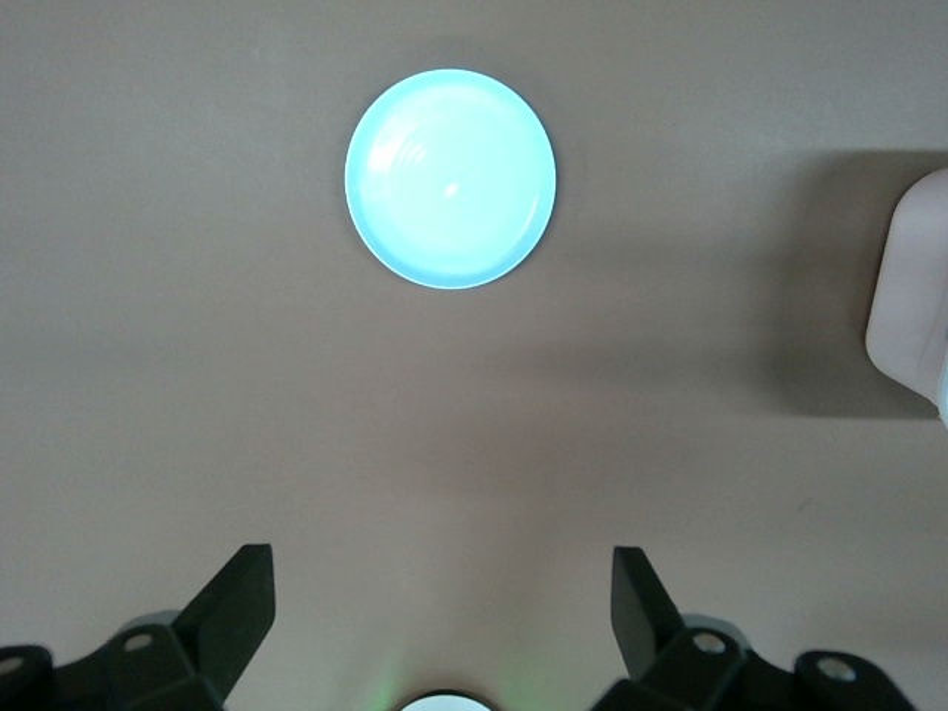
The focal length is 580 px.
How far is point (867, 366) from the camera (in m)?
0.570
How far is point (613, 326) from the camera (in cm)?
55.8
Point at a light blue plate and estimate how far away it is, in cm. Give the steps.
Location: (449, 162)
Opposite edges: (450, 70), (450, 288)
Apparent span = 288 − 70 = 218 px
Real span ≈ 18.5 cm
Depth = focal length × real span ÷ apparent span = 580 × 18.5 ÷ 218 = 49.2 cm
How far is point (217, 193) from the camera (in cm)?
52.3
